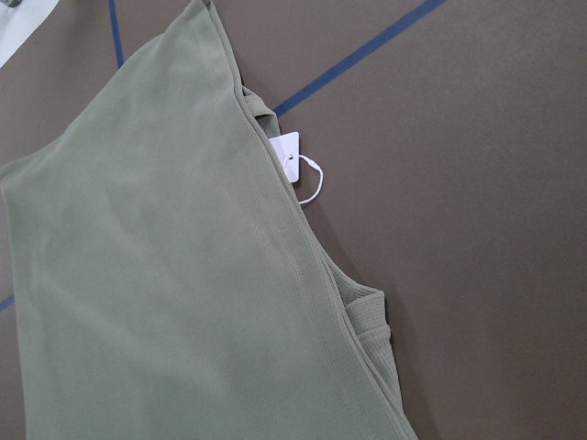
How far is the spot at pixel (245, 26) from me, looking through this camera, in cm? About 37.9 cm.
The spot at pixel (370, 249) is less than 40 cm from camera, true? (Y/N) Y.
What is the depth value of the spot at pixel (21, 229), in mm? About 485 mm.
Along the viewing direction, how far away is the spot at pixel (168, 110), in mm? About 404 mm.
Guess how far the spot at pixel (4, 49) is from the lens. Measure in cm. About 93.9 cm.
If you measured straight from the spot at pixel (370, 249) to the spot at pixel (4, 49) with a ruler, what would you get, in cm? About 104.7 cm.
